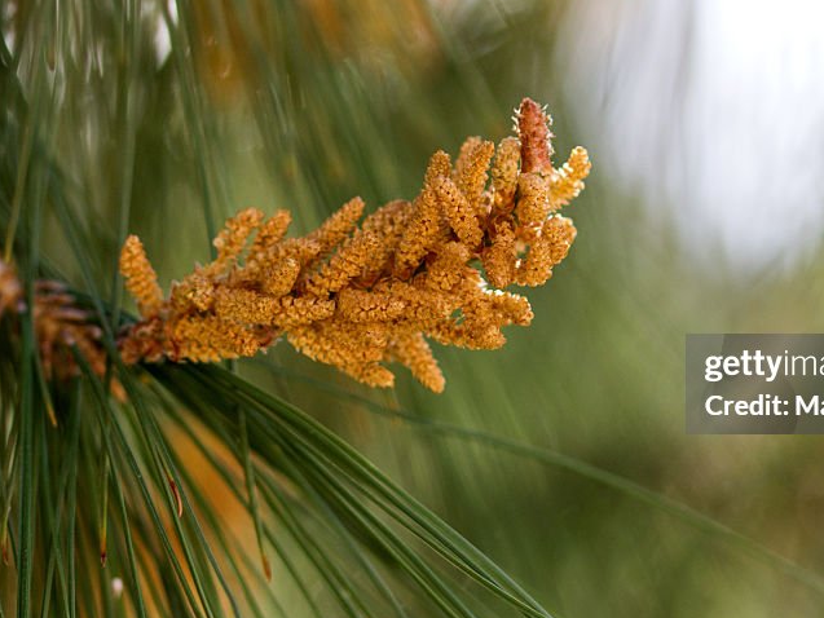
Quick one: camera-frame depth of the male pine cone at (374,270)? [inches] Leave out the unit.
10.0
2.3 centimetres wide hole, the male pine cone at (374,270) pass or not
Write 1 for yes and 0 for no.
0
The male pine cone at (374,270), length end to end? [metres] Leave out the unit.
0.080
